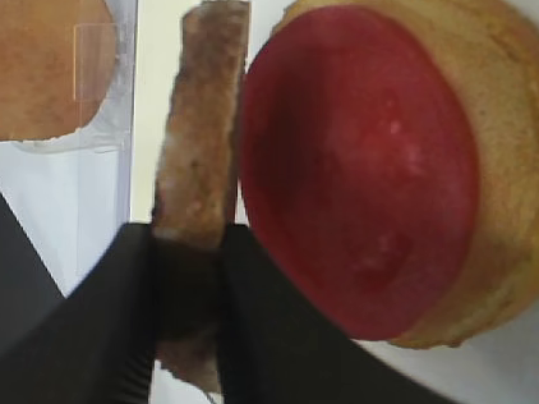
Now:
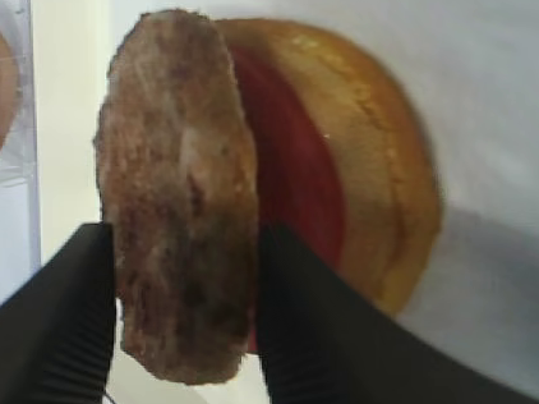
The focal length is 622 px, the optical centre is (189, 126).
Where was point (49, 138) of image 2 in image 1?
[146, 103]
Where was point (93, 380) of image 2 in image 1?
on the gripper
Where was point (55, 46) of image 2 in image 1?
[160, 9]
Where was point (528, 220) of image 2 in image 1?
out of view
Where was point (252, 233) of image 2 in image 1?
on the gripper
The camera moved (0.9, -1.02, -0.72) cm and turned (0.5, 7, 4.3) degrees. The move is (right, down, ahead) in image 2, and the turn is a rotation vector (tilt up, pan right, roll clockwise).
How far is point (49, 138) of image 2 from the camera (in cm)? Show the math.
Same point in image 1: (146, 103)
Lens distortion: small
Corrected for the turn = (146, 103) rotated by (-0.5, -7, -4.3) degrees = (67, 114)
Disparity in y = 114 - 138 = -24 px
Pixels from centre = 114 - 126 = -12 px
Depth = (focal length * move down - pixels from centre * move ahead) / disparity = (622 * (-1.02) - (-12) * (-0.72)) / (-24) = (-634.44 - 8.64) / (-24) = -643.08 / (-24) = 26.8 cm
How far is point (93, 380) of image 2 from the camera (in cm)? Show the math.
Same point in image 1: it moves with the camera, so can't triangulate
Estimated depth: about 10.1 cm
